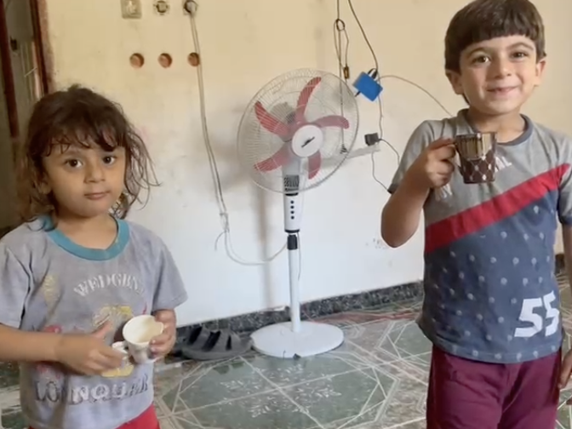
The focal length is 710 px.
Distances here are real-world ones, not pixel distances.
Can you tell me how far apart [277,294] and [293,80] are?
94 centimetres

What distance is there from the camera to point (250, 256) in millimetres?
2892

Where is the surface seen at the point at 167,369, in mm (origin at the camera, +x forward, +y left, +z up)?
(2524, 424, -555)

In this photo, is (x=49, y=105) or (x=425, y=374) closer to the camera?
(x=49, y=105)

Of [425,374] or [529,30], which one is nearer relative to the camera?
[529,30]

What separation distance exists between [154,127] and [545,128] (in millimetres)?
1711

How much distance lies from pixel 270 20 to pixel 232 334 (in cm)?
124

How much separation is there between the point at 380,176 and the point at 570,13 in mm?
1313

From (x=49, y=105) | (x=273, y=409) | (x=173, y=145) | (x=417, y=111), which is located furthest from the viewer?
(x=417, y=111)

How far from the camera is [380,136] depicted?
10.1 feet

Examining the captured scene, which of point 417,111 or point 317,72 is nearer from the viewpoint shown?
point 317,72

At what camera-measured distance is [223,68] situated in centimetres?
271

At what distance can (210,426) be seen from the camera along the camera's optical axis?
206cm

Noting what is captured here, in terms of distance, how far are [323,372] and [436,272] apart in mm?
1289

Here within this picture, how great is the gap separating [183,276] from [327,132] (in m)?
0.80

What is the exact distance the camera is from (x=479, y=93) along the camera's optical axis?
44.7 inches

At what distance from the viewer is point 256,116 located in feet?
8.19

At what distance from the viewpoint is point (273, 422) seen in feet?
6.79

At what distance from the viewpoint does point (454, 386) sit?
1182mm

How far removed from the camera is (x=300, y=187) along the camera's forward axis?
261 centimetres

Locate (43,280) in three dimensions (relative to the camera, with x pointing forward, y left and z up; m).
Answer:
(1.05, 0.36, -0.10)

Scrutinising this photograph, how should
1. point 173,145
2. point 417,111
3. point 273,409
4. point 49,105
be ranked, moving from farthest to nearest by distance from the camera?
point 417,111
point 173,145
point 273,409
point 49,105

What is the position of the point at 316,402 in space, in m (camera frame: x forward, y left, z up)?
(2.19, -0.09, -0.58)
